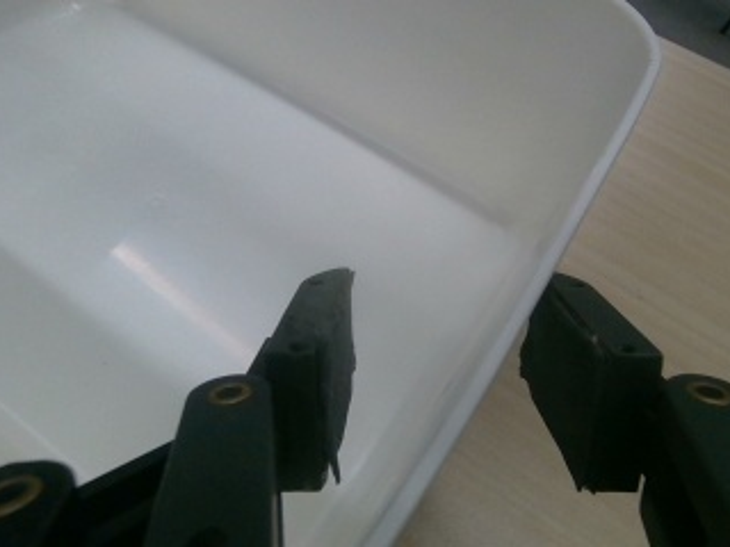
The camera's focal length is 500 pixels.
Operator: Can you measure the spot at (x=710, y=33) to the tub @ (x=370, y=69)? Tell me briefly.
Robot: Close to 241.6 centimeters.
Operator: Which of these two is further from the camera: the spot at (x=644, y=194), the spot at (x=710, y=33)? Tell me briefly.
Robot: The spot at (x=710, y=33) is the more distant one.
Operator: Estimate how far from the lens the tub @ (x=370, y=69) is. Tell me briefly.
Robot: Looks like 21.9 centimeters.
Operator: Which of the two, the spot at (x=717, y=224) or the spot at (x=434, y=313), is further from the camera? Tell me briefly.
Robot: The spot at (x=717, y=224), by depth.
Operator: Determine whether the spot at (x=304, y=101) is positioned at a distance of less than 13 centimeters from the camera. (yes/no)
Robot: No.
Operator: From the camera, how far is the spot at (x=44, y=121)? Tell me briefly.
Robot: It's roughly 22.4 centimeters from the lens.
Operator: So how far away from us is the spot at (x=637, y=51) in this picture? Tell me briefly.
Robot: Estimated at 14.6 centimeters.
